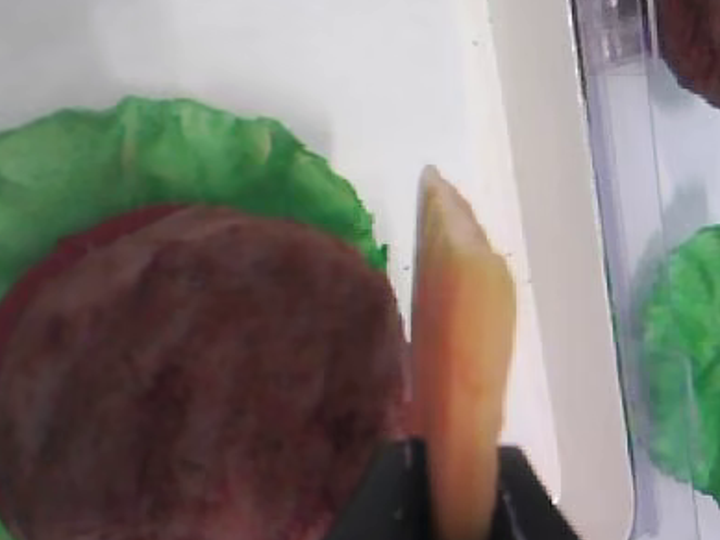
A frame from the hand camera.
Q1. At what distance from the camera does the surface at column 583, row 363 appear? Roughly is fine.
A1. 27 cm

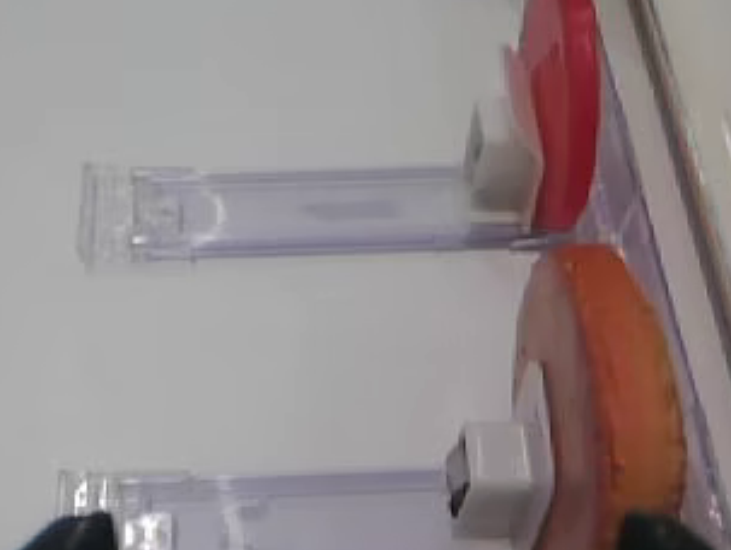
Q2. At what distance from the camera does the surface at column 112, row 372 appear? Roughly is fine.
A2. 36 cm

